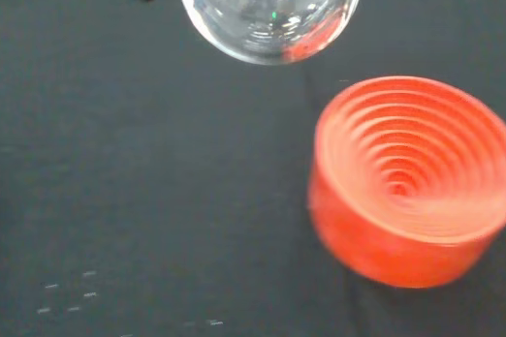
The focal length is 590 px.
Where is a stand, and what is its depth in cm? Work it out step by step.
Position in the image: (417, 177)
Edges: (405, 287), (431, 80)
Apparent span = √((431 − 405)² + (287 − 80)²) = 209 px
Physical span ≈ 10.4 cm
Distance from the camera = focal length × physical span / apparent span = 590 × 10.4 / 209 = 29.4 cm
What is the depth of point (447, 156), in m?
0.30
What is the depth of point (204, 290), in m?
0.28
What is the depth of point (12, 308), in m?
0.27
